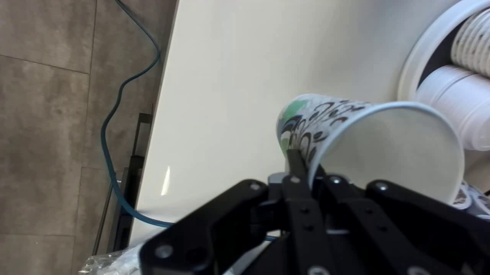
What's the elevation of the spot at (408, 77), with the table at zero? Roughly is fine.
Its height is 2 cm.

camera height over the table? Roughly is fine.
It's 35 cm up.

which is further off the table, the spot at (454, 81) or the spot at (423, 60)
It's the spot at (454, 81).

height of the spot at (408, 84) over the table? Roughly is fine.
Its height is 2 cm.

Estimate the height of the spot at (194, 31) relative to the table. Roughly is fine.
It's 0 cm up.

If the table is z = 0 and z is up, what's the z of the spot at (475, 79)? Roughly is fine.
It's 7 cm up.

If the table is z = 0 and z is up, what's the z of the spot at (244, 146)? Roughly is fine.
Its height is 0 cm.

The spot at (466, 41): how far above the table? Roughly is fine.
Its height is 3 cm.

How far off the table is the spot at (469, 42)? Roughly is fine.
It's 4 cm up.

